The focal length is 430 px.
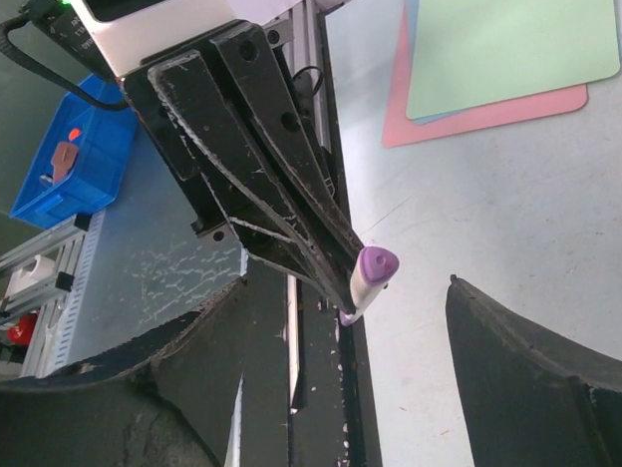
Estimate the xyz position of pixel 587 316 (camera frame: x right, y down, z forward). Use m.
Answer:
(0.209, 0.063, 0.303)

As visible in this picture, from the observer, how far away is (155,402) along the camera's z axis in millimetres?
76

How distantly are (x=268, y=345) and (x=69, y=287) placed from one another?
46.6 cm

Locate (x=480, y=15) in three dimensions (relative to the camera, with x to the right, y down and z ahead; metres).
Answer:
(0.205, -0.263, 0.498)

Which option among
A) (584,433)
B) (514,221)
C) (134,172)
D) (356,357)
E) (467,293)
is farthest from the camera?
(134,172)

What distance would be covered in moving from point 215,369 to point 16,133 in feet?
6.499

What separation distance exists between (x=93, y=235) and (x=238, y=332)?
2.497 ft

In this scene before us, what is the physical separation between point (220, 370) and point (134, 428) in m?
0.044

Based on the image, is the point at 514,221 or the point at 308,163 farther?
the point at 514,221

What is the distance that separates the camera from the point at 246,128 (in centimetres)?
18.3

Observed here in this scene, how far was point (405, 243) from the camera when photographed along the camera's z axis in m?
0.426

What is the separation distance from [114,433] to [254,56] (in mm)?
154

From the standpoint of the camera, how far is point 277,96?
184 mm

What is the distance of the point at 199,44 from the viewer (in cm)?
18.0

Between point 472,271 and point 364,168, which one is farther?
point 364,168

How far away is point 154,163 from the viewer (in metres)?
0.799

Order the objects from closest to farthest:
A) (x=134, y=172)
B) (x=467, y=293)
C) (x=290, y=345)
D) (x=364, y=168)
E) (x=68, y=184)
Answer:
(x=467, y=293) < (x=290, y=345) < (x=364, y=168) < (x=68, y=184) < (x=134, y=172)

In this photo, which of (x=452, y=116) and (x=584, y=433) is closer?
(x=584, y=433)

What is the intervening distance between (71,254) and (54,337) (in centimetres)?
16.5

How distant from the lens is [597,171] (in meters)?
0.345

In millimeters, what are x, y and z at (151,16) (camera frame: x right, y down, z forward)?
(-64, -87, 179)

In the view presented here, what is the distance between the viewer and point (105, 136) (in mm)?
832

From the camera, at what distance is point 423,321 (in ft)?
1.243
